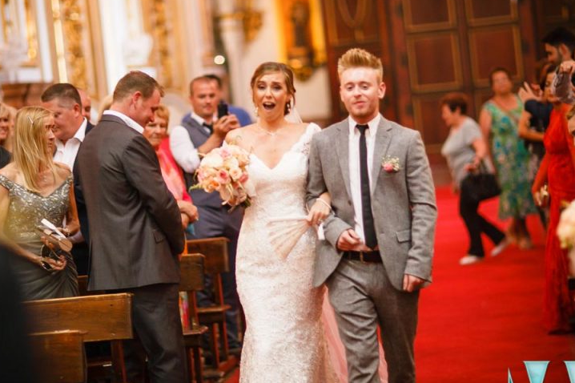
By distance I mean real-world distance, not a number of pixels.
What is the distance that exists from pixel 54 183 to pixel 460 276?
18.6 ft

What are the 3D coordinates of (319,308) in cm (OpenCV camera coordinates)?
(17, 61, 530)

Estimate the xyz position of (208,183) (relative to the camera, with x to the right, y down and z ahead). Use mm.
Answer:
(-407, -39, 5201)

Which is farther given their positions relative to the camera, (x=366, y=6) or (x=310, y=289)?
(x=366, y=6)

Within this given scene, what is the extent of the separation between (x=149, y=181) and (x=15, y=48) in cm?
462

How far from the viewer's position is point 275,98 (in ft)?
18.0

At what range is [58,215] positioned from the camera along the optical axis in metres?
5.63

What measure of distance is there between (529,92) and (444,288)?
2208 mm

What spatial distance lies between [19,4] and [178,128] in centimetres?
255

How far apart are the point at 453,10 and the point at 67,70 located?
9.17 m

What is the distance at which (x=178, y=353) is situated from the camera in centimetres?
535

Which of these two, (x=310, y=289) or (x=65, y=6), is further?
(x=65, y=6)

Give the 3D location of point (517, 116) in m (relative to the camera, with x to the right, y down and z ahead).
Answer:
(2.51, -0.82, 11.06)

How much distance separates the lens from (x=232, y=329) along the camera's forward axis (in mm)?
8147

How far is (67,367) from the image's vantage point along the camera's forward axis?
449cm

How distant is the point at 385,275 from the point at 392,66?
14.3m

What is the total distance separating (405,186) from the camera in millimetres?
4949

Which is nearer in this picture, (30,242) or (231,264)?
(30,242)

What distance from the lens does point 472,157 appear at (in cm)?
1120

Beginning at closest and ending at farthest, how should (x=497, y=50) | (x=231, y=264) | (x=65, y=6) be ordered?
(x=231, y=264), (x=65, y=6), (x=497, y=50)

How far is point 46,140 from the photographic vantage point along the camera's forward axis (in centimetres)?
557

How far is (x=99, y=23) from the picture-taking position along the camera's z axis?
1300cm

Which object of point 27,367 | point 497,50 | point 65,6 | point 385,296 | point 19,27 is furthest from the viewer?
point 497,50
